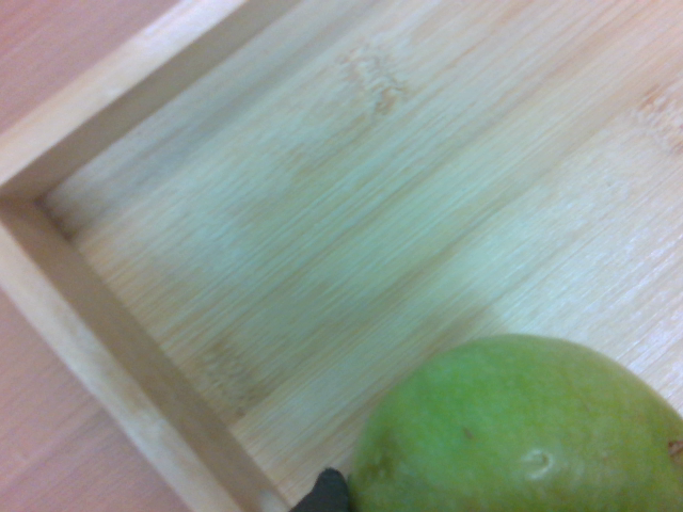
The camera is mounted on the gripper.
### Tell me the distance from the viewpoint to the spot at pixel [219, 329]. In cm, please.
around 16.0 centimetres

### Tell me the distance from the viewpoint to the spot at pixel [327, 383]. In cm, please.
around 16.2 centimetres

### Tell me the distance from the viewpoint to the tray floor at [319, 203]. In cm, please.
around 16.2 centimetres

### Tell me the distance from the viewpoint to the spot at pixel [587, 160]. In cm, please.
around 16.8 centimetres

### Tell me the distance from the viewpoint to the spot at pixel [89, 146]. In cm, please.
around 14.7 centimetres

### Tell me the distance from the viewpoint to the spot at pixel [536, 242]. In cm, please.
around 16.7 centimetres

### Depth to the spot at pixel [25, 330], please. In cm, please.
around 15.5 centimetres

